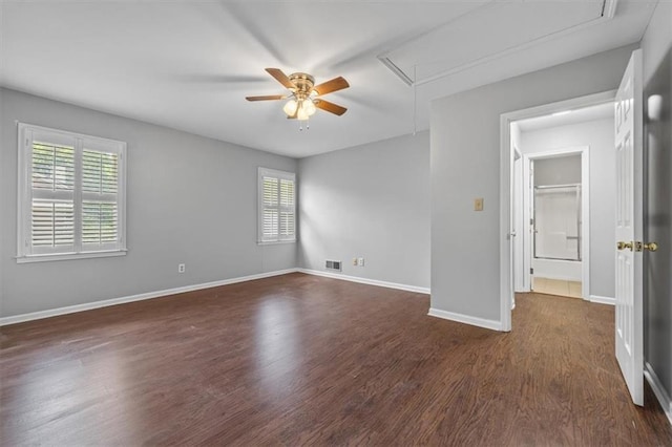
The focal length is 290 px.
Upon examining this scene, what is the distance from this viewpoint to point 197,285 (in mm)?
4672

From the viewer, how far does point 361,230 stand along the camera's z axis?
5320mm

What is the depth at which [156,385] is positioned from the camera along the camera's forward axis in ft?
6.37

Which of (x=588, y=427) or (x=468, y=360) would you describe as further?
(x=468, y=360)

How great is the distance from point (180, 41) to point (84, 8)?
57 centimetres

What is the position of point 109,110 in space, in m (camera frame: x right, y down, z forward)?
(-2.92, -1.45, 3.68)

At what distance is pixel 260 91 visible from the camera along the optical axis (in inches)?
123

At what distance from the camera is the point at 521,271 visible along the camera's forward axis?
4.48 m

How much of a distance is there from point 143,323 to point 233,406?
202 cm

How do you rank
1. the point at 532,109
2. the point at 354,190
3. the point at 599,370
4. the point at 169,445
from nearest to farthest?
the point at 169,445, the point at 599,370, the point at 532,109, the point at 354,190

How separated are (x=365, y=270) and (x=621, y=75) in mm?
3990

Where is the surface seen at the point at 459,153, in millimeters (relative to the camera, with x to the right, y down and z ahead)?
(1363, -771, 3150)

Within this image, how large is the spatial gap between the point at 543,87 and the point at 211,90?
3.32 m

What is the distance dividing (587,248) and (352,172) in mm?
3753

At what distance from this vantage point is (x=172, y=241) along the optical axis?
4395mm

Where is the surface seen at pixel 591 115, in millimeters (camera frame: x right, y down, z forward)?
(3427, -1442, 3822)

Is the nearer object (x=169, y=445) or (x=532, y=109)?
(x=169, y=445)

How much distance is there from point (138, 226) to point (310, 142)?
117 inches

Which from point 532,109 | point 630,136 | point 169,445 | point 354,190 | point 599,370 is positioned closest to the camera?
point 169,445

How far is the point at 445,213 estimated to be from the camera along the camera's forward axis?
128 inches

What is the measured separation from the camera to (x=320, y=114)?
3850mm

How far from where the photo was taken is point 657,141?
1.82 m

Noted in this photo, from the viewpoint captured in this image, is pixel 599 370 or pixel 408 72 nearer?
pixel 599 370
